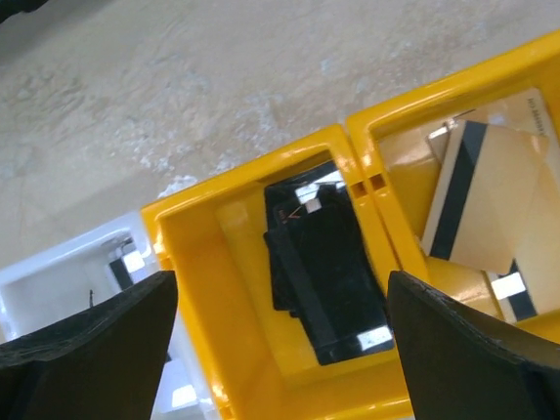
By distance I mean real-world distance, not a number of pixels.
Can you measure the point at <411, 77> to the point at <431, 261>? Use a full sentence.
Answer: The real-world distance between the point at <411, 77> and the point at <431, 261> is approximately 11.7 centimeters.
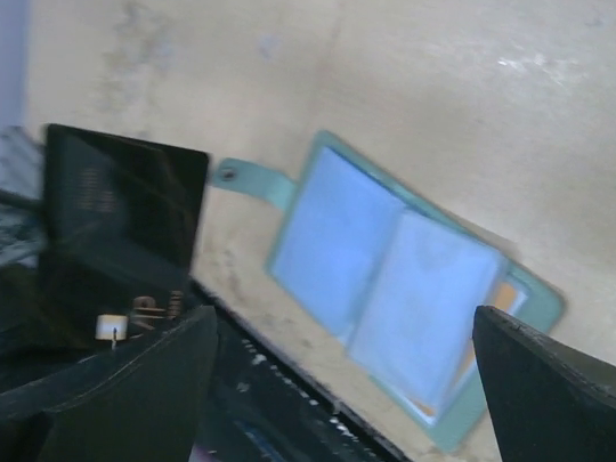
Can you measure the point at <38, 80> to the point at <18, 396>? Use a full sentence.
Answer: The real-world distance between the point at <38, 80> and the point at <18, 396> is approximately 53.4 centimeters.
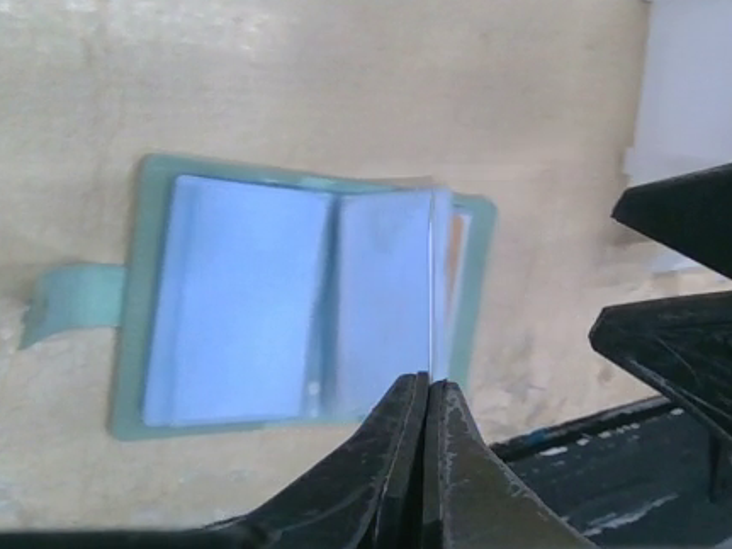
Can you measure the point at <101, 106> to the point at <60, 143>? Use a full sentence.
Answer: The real-world distance between the point at <101, 106> and the point at <60, 143> is approximately 1.8 centimeters.
